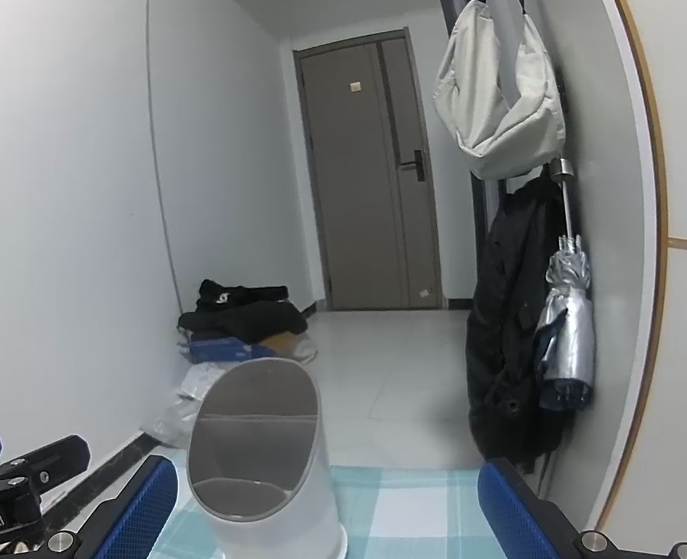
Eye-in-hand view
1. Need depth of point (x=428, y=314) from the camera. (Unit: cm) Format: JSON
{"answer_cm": 251.9}
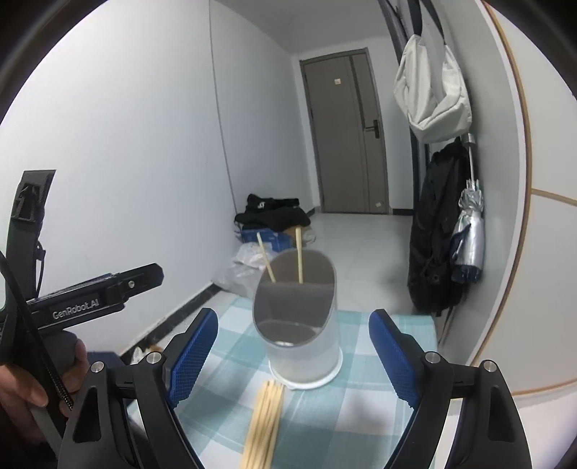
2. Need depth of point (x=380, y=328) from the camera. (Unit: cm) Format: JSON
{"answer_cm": 9.9}
